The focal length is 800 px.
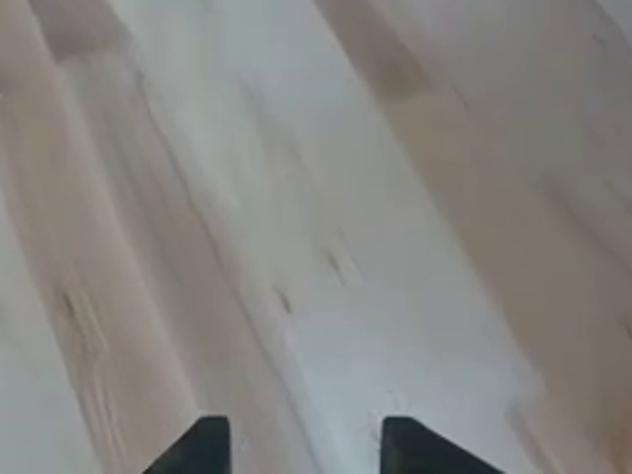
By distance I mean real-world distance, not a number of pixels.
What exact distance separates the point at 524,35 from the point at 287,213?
155 millimetres

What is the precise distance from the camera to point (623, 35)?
0.420m

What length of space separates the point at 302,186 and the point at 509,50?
0.129 m

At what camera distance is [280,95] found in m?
0.386

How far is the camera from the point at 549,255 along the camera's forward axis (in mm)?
358

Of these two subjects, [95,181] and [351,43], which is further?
[351,43]

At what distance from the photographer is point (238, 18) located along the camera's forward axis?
406 mm

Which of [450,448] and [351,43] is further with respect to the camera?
[351,43]

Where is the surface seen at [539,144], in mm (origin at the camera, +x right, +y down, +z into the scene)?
(101, -42, 385)

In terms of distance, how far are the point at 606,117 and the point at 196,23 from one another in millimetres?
201

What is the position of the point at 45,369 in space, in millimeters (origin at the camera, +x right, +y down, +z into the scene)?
(-110, 54, 313)

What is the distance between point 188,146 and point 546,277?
168mm

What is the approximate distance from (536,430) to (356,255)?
10.2 cm

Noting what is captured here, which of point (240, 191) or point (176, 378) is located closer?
point (176, 378)

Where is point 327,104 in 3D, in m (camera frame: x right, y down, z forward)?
(0.004, -0.061, 0.386)

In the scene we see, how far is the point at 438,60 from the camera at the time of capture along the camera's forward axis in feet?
1.324

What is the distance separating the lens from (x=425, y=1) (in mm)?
421

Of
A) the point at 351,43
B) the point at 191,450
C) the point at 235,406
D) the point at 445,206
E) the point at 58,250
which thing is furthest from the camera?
the point at 351,43

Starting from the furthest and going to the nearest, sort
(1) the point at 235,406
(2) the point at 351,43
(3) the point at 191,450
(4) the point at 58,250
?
(2) the point at 351,43 → (4) the point at 58,250 → (1) the point at 235,406 → (3) the point at 191,450

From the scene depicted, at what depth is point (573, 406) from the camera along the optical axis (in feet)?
1.074

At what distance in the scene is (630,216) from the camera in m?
0.371

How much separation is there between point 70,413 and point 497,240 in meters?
0.196

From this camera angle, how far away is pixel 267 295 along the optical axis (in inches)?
13.29
